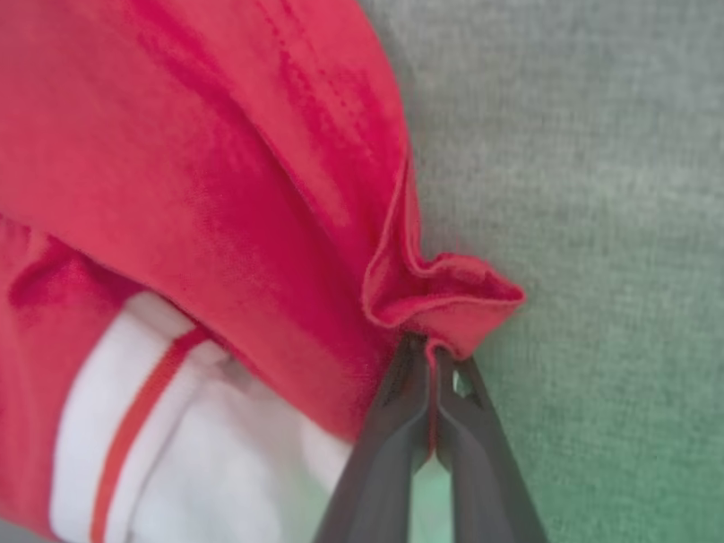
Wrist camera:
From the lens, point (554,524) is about 9 centimetres away.
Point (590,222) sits 8 centimetres from the camera.
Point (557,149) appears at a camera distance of 8 centimetres.
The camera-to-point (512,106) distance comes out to 8 centimetres.
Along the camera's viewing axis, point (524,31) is 8 centimetres out.
